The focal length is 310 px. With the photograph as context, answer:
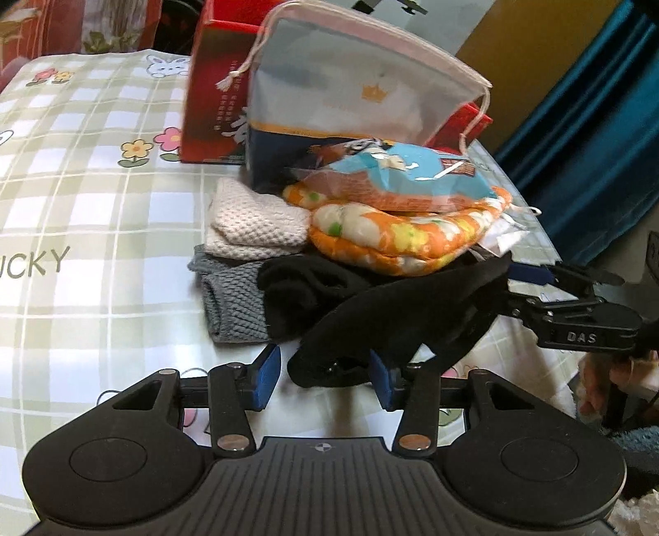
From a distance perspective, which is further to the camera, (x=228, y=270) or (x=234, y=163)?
(x=234, y=163)

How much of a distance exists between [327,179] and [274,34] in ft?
0.322

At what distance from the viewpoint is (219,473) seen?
0.160 ft

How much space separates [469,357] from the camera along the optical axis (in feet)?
0.819

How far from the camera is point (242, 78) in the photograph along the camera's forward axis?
186mm

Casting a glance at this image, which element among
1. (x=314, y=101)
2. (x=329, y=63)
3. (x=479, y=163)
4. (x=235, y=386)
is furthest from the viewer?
(x=479, y=163)

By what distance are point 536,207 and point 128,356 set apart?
3.334 ft

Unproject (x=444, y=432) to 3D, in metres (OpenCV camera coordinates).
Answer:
(0.093, 0.118, 0.203)

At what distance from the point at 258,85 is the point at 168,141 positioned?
133 mm

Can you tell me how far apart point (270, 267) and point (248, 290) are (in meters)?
0.019

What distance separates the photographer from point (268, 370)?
0.117m

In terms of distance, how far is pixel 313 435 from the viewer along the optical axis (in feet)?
0.559

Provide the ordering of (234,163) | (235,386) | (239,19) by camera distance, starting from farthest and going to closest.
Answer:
(239,19), (234,163), (235,386)

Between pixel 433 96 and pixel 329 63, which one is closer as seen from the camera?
pixel 329 63

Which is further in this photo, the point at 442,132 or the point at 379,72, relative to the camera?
the point at 442,132

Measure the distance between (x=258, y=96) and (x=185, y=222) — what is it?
0.105 m

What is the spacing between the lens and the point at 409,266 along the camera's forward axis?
0.147 metres

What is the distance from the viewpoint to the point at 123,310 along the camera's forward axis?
0.527 ft

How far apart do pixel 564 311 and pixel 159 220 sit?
30.0 centimetres

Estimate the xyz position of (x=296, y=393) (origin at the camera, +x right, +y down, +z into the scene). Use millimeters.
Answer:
(-17, 71, 181)

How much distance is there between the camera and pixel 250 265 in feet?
0.587

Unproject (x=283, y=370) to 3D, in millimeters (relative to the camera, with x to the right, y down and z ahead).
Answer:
(-25, 57, 185)

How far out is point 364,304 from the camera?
0.139 metres
